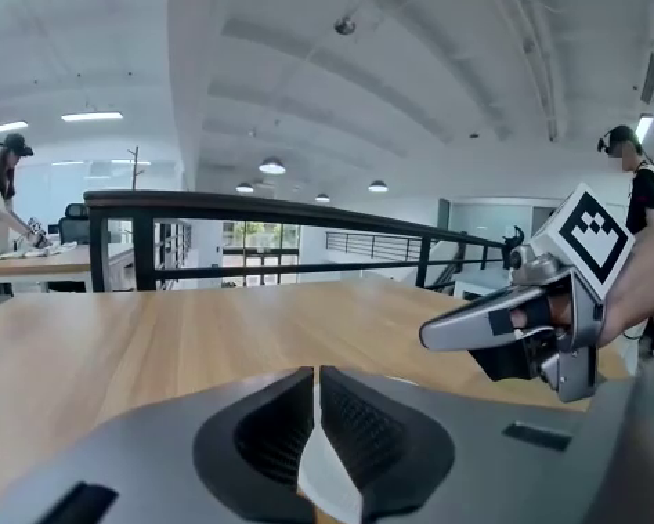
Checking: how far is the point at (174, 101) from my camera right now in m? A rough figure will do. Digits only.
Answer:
1.5
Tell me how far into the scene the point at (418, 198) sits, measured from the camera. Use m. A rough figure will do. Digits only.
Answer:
6.4
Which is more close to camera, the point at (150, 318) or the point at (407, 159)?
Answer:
point at (150, 318)
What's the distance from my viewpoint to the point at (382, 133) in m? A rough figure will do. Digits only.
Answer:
5.0
